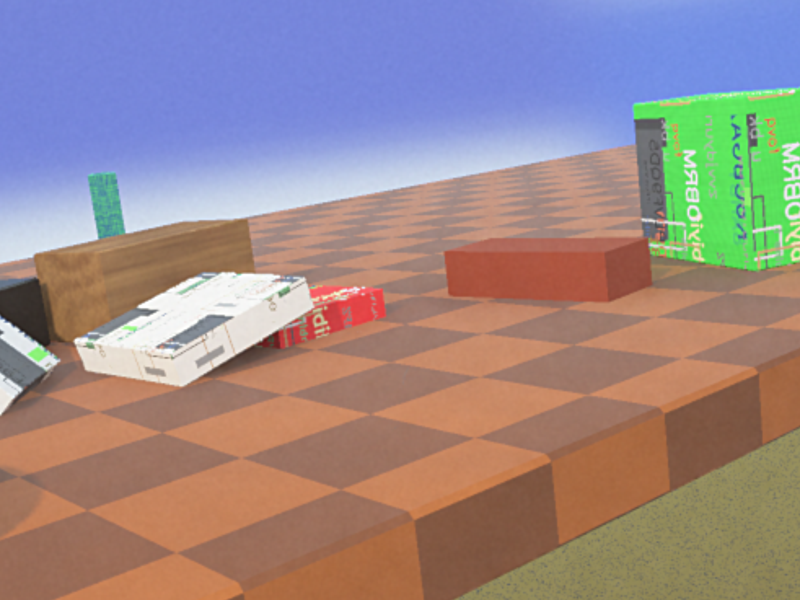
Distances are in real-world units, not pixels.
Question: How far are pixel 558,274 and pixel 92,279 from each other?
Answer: 9 inches

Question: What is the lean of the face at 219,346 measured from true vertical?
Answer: 0 degrees

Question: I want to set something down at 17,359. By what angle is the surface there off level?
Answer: 44 degrees

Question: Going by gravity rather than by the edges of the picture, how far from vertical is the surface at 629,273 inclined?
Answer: 0 degrees

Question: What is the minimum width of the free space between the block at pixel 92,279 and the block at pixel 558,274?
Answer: 5 inches

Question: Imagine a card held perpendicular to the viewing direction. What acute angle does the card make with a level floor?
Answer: 80 degrees

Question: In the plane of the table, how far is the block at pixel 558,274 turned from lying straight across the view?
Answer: 42 degrees

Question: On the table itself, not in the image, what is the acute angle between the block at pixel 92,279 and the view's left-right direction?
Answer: 54 degrees

